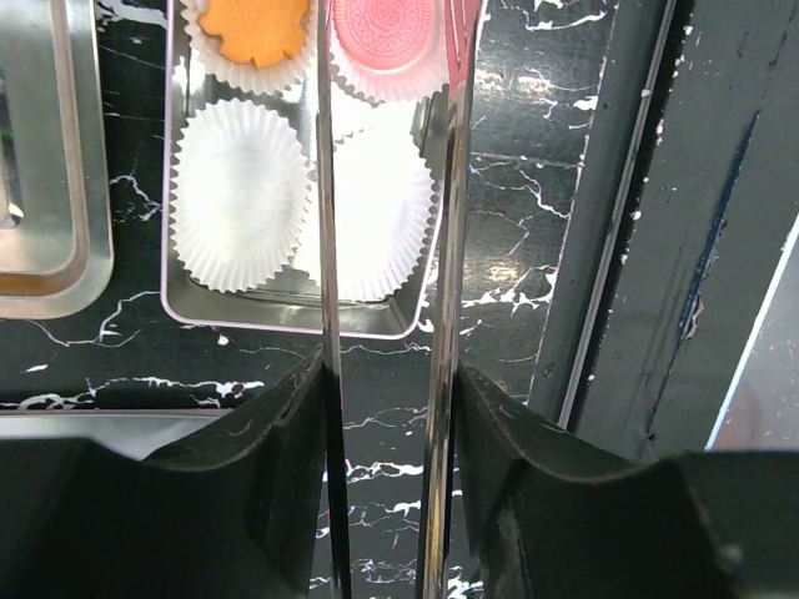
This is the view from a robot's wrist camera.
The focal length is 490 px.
- Is the tool tip left of the paper cup at (240, 194)? Yes or no?
= No.
- How far to the side of the end effector does the pink cookie lie in inches?
= 0.3 left
- How far is it, along the gripper's heading, from the fingertips to the pink cookie in inches? Leave out the unit.
= 6.0
